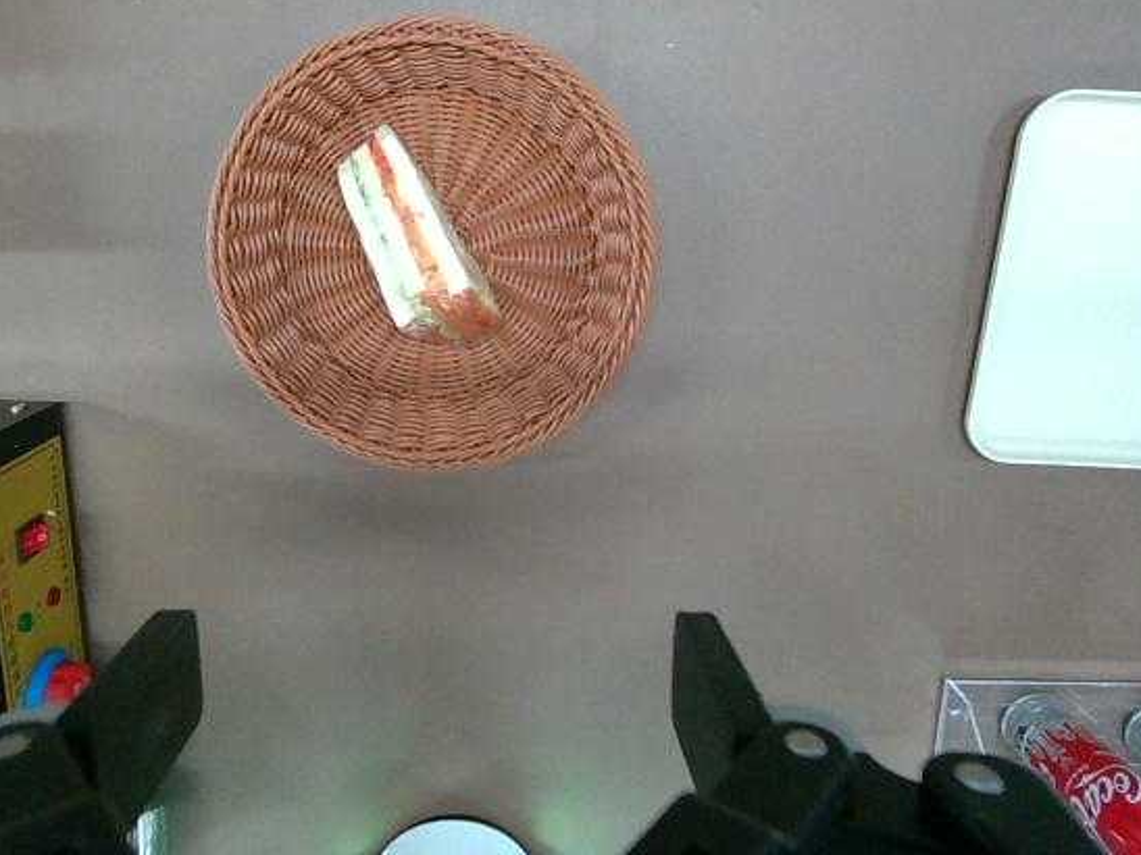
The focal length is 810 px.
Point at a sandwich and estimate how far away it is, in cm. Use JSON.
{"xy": [417, 242], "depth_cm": 47.9}
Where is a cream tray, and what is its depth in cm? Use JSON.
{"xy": [1081, 286], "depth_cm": 57.3}
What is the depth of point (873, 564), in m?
0.626
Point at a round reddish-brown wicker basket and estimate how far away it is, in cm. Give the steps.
Position in the image: (280, 304)
Opposite edges: (433, 17), (433, 469)
Apparent span = 469 − 17 = 452 px
Physical span ≈ 29.5 cm
Distance from the camera = focal length × physical span / apparent span = 810 × 29.5 / 452 = 52.9 cm
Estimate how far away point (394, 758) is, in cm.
67.3
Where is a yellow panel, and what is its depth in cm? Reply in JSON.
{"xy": [19, 566], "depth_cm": 55.9}
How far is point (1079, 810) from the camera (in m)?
0.570
